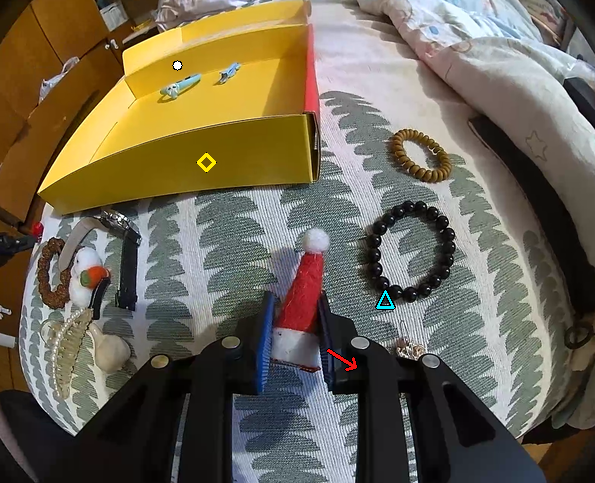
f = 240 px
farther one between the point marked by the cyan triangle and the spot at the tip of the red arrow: the point marked by the cyan triangle
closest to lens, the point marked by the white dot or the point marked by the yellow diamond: the point marked by the yellow diamond
